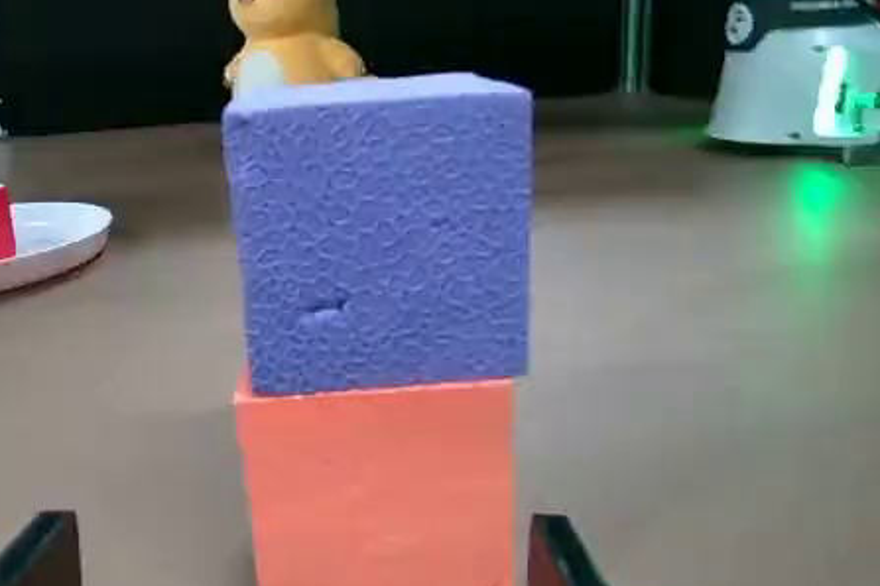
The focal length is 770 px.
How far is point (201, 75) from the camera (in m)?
1.302
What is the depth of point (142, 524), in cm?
22.7
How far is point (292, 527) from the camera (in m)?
0.172
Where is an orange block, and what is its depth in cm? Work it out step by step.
Position in the image: (377, 502)
Opposite edges: (251, 504), (512, 504)
Size in the image = 512 - 251 = 261 px
True size ≈ 5.9 cm
Depth = focal length * true size / size in the image = 770 * 5.9 / 261 = 17.4 cm
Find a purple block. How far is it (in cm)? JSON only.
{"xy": [378, 231], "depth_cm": 15.2}
